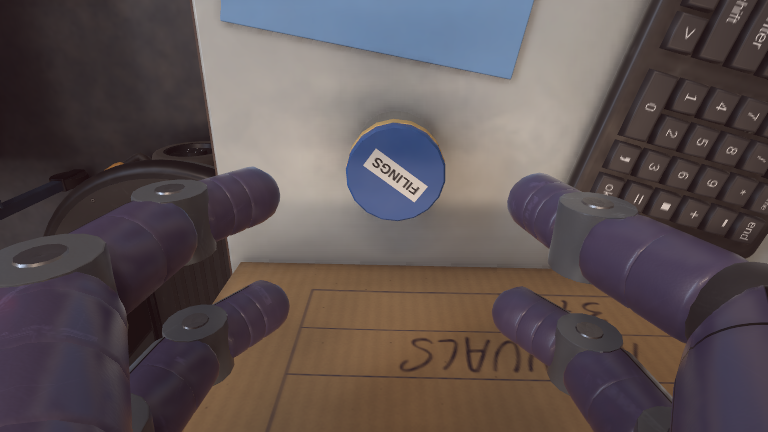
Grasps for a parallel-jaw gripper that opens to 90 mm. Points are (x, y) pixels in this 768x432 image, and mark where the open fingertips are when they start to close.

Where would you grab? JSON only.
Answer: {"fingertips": [[334, 160], [457, 159]]}

